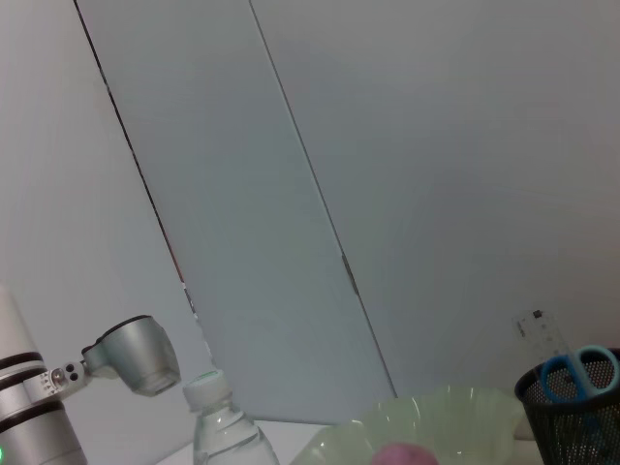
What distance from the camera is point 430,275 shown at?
1.883 feet

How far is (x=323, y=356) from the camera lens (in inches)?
29.38

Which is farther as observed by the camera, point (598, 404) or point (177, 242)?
point (177, 242)

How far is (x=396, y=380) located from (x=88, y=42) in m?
0.720

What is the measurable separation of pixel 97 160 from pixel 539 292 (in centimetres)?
70.4

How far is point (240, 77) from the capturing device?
2.285ft

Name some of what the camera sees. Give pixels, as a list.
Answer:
- clear ruler (542, 335)

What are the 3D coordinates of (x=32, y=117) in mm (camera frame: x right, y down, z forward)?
(-423, -173, 882)

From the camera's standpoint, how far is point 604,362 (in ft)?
1.325

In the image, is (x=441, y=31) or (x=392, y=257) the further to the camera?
(x=392, y=257)

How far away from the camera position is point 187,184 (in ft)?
2.844

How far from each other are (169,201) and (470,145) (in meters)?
0.560

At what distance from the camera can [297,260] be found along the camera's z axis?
2.371 ft

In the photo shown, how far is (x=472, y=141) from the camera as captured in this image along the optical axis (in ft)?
1.625

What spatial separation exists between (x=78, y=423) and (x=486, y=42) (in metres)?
0.737

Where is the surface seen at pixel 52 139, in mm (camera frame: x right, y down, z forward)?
(-398, -143, 894)

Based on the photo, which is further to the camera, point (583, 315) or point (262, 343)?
point (262, 343)

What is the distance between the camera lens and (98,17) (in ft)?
3.000
